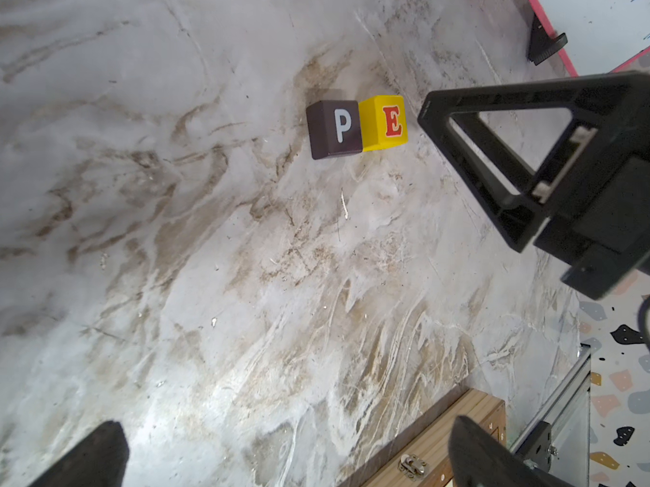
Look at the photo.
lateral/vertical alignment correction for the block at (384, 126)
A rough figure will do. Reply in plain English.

For the TCP to aim directly at the block at (384, 126), the required in-plane correction is 6 cm to the right and 6 cm up.

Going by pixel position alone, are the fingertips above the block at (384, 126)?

No.

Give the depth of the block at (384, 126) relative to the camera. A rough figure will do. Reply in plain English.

The camera is separated from the block at (384, 126) by 21 cm.

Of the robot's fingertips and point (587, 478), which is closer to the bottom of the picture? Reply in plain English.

Point (587, 478) is nearer the bottom of the picture than the robot's fingertips.

